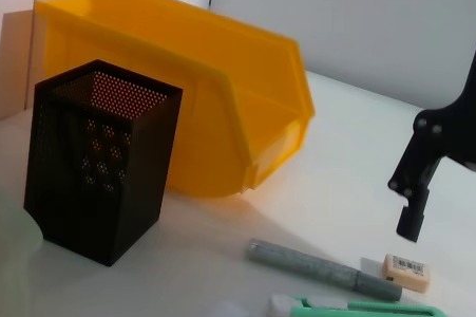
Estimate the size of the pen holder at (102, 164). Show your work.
Physical size ≈ 13.1 cm
Opposite edges: (78, 254), (113, 66)
Apparent size = √((113 − 78)² + (254 − 66)²) = 191 px
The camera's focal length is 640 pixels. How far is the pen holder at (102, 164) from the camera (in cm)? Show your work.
Distance from the camera = focal length × physical size ÷ apparent size = 640 × 13.1 ÷ 191 = 43.9 cm
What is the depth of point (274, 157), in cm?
53.1
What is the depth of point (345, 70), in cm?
91.0
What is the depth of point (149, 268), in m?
0.433
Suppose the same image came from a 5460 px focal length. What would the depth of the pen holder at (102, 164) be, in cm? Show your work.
Distance from the camera = focal length × physical size ÷ apparent size = 5460 × 13.1 ÷ 191 = 374.5 cm
